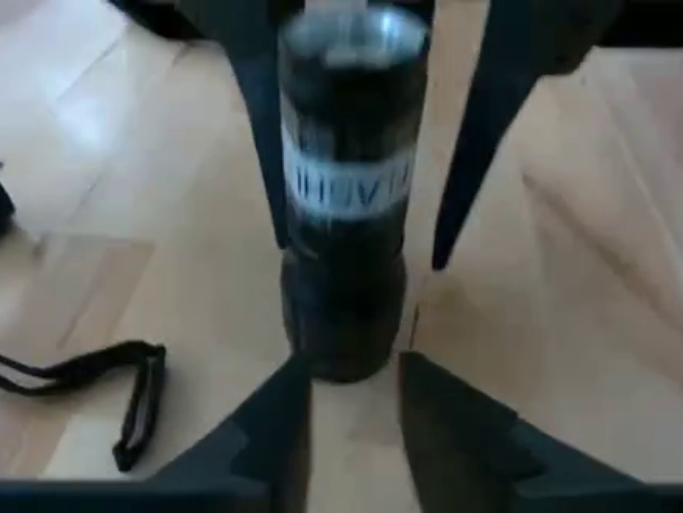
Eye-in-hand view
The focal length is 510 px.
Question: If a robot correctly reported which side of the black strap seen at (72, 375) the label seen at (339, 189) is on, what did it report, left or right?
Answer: right

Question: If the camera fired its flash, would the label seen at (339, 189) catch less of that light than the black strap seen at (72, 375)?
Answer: no

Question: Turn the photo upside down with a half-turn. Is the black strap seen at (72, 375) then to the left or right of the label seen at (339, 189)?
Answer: right

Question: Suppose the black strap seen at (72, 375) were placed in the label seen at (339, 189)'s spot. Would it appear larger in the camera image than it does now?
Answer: yes

